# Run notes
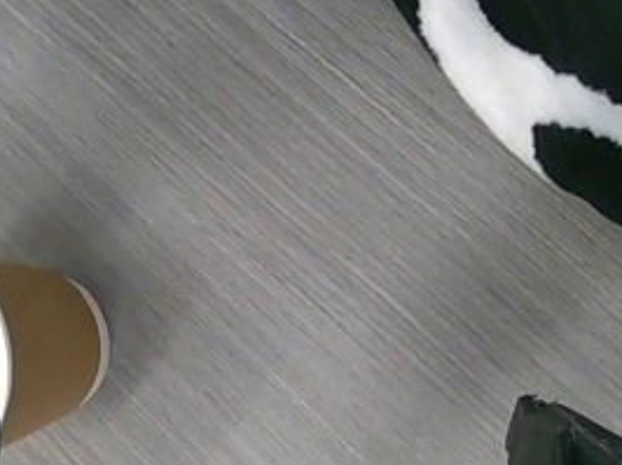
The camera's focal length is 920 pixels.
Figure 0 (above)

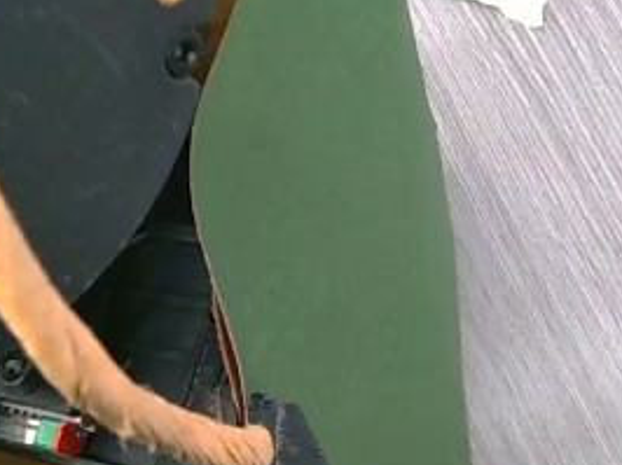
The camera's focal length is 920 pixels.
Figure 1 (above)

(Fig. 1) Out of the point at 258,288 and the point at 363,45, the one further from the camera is the point at 363,45.
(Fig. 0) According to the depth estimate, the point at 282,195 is 14.2 inches from the camera.
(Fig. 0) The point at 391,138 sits 13.7 inches from the camera.
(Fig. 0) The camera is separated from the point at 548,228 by 13.0 inches.
